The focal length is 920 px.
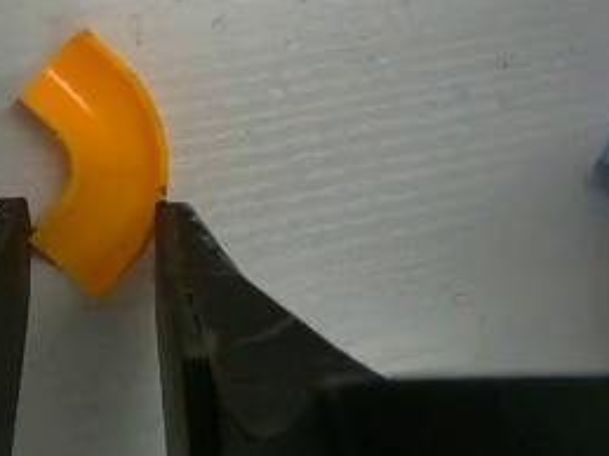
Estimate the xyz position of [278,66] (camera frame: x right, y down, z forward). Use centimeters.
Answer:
(-0.5, -2.8, 15.8)

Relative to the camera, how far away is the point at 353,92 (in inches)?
6.41

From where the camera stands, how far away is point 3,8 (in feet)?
0.471

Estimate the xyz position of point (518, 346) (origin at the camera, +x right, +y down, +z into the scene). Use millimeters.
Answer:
(37, 21, 178)

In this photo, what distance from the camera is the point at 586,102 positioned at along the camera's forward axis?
176mm

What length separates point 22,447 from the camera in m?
0.154

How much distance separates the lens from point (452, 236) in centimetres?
17.1

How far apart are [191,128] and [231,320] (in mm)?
66

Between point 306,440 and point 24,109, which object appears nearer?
point 306,440

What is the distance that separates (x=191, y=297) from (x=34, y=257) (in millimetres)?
59

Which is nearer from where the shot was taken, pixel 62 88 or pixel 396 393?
pixel 396 393

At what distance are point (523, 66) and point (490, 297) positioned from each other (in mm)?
42

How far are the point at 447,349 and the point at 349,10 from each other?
0.063 meters

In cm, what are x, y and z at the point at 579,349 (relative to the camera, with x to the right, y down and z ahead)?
(4.9, 2.1, 18.1)

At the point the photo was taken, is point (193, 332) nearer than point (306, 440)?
No

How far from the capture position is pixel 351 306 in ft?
0.550

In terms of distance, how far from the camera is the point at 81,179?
14.5cm

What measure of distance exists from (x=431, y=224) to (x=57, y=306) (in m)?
0.067

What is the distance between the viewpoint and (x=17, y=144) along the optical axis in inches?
5.80

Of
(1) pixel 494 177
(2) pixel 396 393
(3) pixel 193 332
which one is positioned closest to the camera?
(2) pixel 396 393

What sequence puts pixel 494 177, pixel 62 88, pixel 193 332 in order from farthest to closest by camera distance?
1. pixel 494 177
2. pixel 62 88
3. pixel 193 332

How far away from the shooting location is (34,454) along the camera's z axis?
15.5 centimetres

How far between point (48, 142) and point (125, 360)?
0.130 feet
